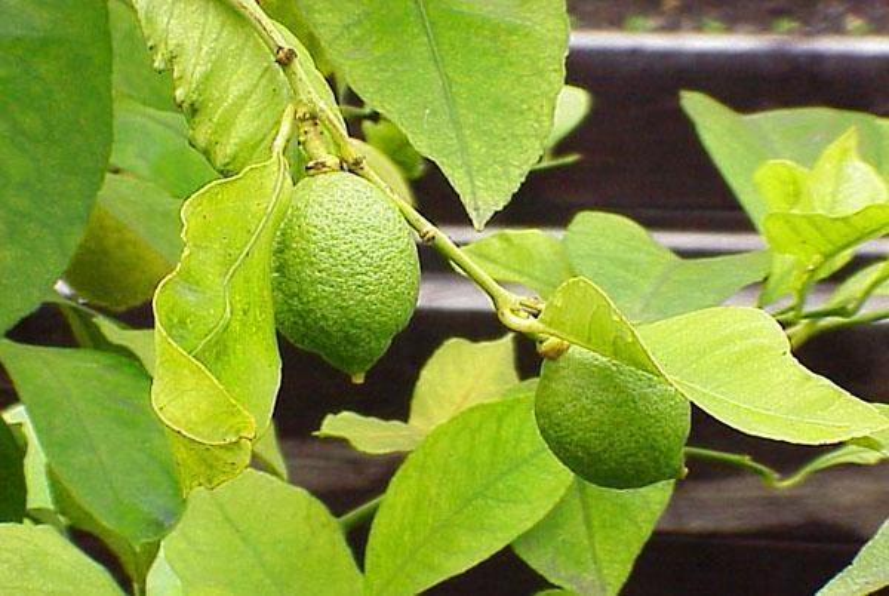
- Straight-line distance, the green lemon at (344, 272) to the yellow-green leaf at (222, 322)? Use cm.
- roughly 6.1 centimetres
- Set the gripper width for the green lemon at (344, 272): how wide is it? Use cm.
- roughly 4.2 centimetres
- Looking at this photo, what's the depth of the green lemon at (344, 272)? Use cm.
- roughly 56.5 centimetres
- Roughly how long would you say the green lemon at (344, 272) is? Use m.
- roughly 0.061 metres
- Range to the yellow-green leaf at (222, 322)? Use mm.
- roughly 513 millimetres
